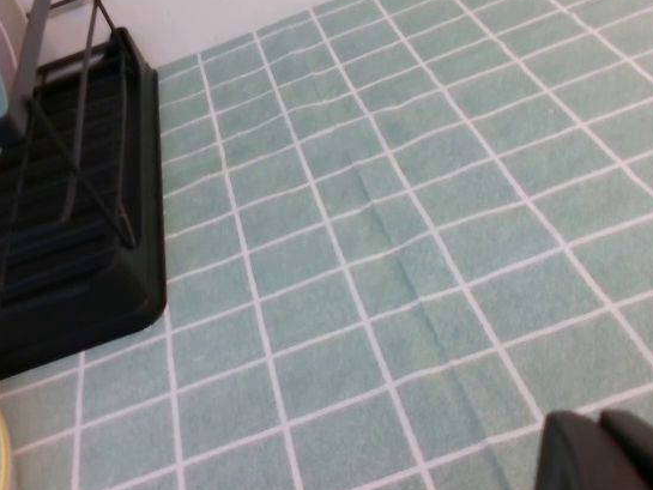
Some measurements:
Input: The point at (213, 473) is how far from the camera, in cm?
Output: 32.2 cm
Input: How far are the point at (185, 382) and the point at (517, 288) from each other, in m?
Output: 0.170 m
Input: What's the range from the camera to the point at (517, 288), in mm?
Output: 352 mm
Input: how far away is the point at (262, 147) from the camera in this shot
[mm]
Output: 487 mm
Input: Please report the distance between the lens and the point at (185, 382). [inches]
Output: 14.2 in
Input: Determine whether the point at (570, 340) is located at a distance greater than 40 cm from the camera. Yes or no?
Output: No
